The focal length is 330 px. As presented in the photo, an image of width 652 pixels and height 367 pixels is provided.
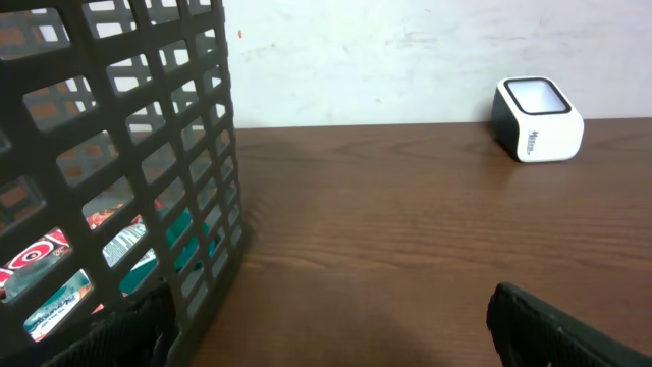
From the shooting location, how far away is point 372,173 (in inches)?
18.63

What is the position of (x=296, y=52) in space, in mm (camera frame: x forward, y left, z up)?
(550, 52, 218)

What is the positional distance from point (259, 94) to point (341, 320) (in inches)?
17.37

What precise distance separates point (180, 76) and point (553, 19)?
56.2 centimetres

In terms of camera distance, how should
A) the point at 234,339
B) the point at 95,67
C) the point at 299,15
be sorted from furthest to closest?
the point at 299,15 → the point at 234,339 → the point at 95,67

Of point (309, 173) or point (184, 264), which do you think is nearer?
point (184, 264)

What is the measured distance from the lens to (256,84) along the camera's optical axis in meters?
0.583

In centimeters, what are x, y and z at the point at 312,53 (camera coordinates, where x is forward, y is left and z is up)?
(54.9, 2.7, 21.6)

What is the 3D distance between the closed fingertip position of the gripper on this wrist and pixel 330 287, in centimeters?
21.8

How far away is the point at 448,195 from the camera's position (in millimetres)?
418

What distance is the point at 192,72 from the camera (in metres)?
0.194

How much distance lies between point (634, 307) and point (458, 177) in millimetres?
225

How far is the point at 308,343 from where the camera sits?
0.851 ft

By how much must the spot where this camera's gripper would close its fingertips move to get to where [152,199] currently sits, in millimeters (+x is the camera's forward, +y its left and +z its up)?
(78, 91, 26)

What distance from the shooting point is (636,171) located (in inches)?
17.14

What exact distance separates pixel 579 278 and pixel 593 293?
1.6 cm

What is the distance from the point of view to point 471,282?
0.981ft

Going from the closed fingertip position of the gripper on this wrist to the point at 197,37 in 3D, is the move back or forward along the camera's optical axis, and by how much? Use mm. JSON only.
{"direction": "forward", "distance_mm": 116}

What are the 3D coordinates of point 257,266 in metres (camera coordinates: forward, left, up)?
(0.332, 0.071, -0.083)

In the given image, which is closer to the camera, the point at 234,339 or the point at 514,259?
the point at 234,339

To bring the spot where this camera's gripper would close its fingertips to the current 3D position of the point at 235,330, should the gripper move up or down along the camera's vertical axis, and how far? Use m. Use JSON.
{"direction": "down", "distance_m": 0.088}

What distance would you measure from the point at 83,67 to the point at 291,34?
1.518ft

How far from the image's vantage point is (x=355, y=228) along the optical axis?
373mm

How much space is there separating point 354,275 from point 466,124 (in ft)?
1.335

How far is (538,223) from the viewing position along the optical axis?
0.360 metres

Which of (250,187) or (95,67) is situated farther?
(250,187)

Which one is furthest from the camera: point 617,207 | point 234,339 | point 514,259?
point 617,207
